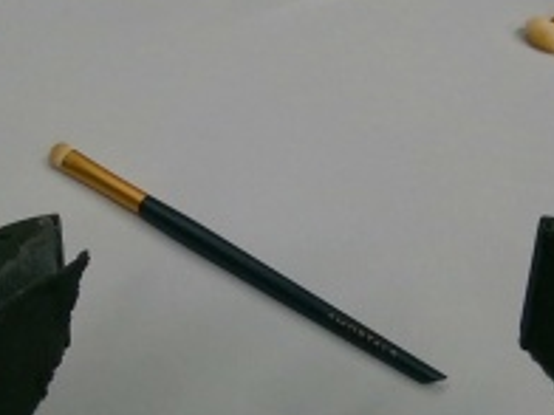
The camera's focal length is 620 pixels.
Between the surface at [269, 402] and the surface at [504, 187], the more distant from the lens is the surface at [504, 187].
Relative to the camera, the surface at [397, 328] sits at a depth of 19.7 cm.
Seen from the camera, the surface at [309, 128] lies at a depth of 25.6 cm.
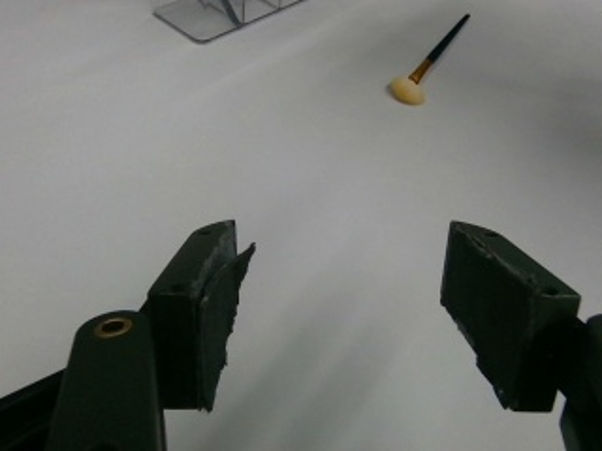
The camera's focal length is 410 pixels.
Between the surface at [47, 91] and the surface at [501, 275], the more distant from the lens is the surface at [47, 91].
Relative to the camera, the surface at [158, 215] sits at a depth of 21.0 cm.
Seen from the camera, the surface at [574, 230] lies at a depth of 24.2 cm.
